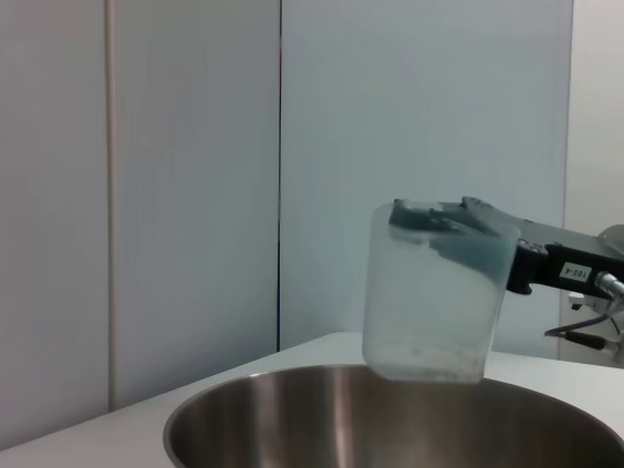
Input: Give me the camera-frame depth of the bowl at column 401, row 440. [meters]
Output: It's 0.403 meters away.
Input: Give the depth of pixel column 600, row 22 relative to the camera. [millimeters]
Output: Its depth is about 2358 millimeters.
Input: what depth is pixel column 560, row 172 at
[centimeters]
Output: Looks like 81.1 centimeters.
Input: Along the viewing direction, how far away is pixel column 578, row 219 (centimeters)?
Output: Its depth is about 244.8 centimeters.
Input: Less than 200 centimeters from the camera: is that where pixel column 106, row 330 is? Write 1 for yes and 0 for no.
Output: 1
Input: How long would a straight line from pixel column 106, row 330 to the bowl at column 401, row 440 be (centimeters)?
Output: About 33.1 centimeters apart.
